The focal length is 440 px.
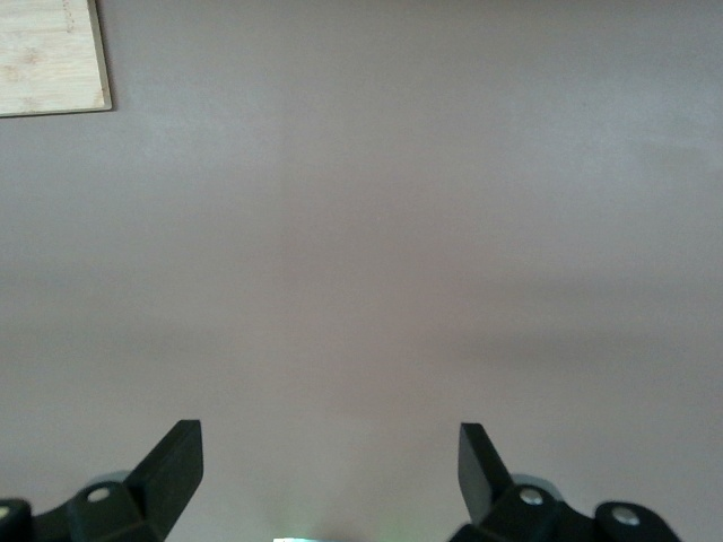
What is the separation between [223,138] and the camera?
0.566 meters

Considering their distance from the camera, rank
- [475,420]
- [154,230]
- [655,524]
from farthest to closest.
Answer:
[475,420]
[154,230]
[655,524]

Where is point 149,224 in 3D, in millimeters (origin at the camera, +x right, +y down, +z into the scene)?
(-292, -66, 592)

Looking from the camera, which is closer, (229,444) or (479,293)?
(479,293)

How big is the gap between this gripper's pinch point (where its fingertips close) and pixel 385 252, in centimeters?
44.0

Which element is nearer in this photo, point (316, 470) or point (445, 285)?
point (445, 285)

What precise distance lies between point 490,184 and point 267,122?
0.300 meters

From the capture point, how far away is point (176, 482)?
0.129 meters

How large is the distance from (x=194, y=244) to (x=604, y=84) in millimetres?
569

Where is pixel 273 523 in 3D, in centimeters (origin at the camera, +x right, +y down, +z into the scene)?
(-14.4, 39.9, 69.1)

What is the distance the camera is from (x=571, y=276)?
59.3 cm

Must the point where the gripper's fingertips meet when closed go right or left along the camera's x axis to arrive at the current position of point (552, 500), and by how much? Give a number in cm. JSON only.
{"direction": "right", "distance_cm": 5.5}

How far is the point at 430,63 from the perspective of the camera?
1.770 ft

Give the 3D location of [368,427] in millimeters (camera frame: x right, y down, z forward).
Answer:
(7, 230, 650)

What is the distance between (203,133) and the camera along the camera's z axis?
0.565 meters

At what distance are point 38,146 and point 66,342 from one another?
0.276 m

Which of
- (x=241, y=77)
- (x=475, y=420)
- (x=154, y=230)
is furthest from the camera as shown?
(x=475, y=420)

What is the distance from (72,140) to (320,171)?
1.080 ft

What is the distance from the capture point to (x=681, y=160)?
55.7cm

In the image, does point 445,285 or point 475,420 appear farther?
point 475,420

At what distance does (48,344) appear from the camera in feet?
2.075

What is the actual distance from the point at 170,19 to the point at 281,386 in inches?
19.92

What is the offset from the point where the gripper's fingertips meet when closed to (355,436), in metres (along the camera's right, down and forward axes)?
(-0.003, 0.186, 0.490)

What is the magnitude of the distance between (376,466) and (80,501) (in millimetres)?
606

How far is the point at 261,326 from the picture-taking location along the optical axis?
620 millimetres

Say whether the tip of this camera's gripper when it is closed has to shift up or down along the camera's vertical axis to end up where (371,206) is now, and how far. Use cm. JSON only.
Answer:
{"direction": "up", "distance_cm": 14.8}

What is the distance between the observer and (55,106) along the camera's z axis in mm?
553
